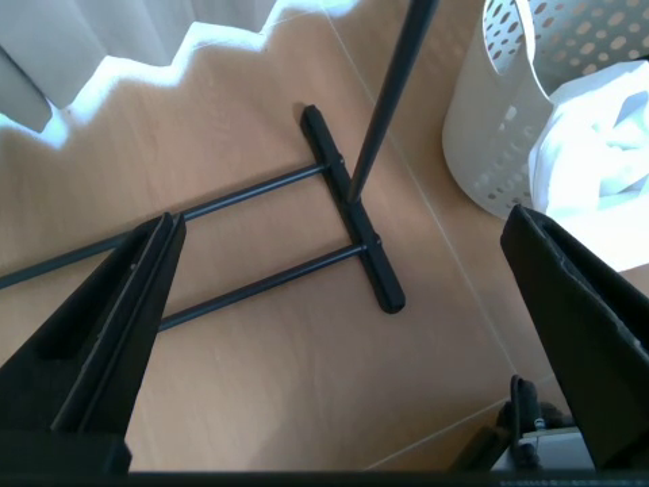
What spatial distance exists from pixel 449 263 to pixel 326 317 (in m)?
0.241

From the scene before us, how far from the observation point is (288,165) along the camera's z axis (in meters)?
0.830

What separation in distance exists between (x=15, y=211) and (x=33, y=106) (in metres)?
0.186

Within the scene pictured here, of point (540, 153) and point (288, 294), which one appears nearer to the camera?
point (540, 153)

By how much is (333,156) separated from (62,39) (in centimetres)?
48.4

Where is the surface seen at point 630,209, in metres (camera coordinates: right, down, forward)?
(0.350, -0.039, 0.517)

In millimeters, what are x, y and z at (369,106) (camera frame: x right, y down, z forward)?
(89, -271, 881)

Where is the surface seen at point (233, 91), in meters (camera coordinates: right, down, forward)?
(-0.178, -0.298, 0.866)

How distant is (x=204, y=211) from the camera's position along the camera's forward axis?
0.780m

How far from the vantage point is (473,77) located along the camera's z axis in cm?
63.0

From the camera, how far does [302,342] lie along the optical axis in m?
0.742

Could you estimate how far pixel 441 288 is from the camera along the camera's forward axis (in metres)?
0.787

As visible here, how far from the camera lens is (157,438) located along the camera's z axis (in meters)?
0.683

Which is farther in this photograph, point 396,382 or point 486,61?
point 396,382

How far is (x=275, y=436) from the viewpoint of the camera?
698 mm

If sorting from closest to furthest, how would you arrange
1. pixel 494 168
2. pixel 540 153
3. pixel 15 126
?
1. pixel 540 153
2. pixel 494 168
3. pixel 15 126

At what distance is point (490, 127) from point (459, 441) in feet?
1.599

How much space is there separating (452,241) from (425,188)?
11.1 centimetres

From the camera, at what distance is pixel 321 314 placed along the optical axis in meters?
0.758

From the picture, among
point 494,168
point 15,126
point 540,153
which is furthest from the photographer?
point 15,126

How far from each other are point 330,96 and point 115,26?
398 millimetres

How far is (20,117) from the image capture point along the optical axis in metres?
0.754

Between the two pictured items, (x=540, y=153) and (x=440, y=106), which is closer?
(x=540, y=153)
